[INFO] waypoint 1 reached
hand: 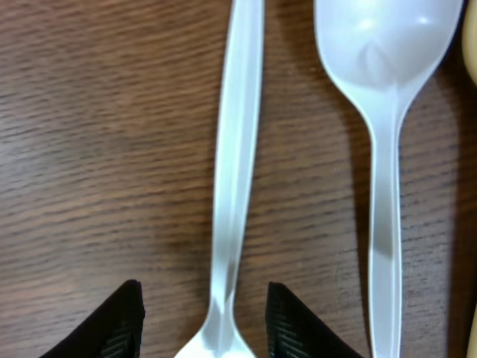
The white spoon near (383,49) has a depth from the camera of 9.4 centimeters.
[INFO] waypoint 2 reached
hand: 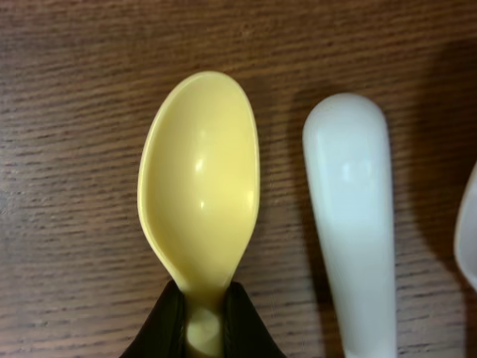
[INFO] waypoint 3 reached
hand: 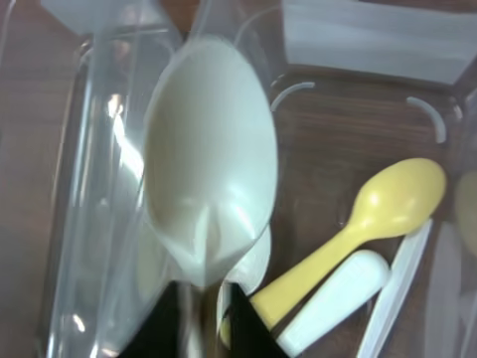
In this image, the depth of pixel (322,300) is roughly 19.1 centimeters.
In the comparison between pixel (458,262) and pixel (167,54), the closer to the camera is pixel (458,262).
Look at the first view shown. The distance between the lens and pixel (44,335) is 11.2 centimeters.
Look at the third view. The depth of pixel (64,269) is 25.8 centimeters.
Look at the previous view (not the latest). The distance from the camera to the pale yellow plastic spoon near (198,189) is 8.4 centimeters.
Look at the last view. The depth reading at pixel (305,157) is 21.3 centimeters.
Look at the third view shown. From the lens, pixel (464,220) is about 18.8 centimeters away.
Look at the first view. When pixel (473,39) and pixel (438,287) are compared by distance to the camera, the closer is pixel (473,39).
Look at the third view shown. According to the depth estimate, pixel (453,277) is 18.6 centimeters from the camera.
